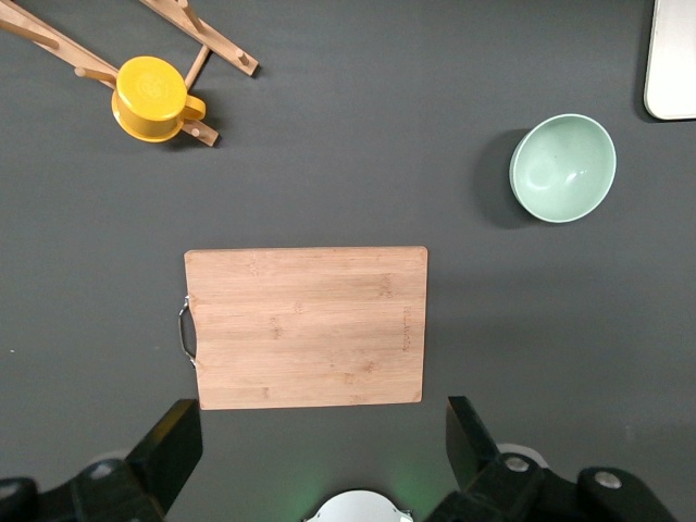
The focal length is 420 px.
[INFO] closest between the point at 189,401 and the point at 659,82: point at 189,401
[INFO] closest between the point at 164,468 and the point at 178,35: point at 164,468
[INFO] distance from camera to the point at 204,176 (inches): 21.9
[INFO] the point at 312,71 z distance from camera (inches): 21.1
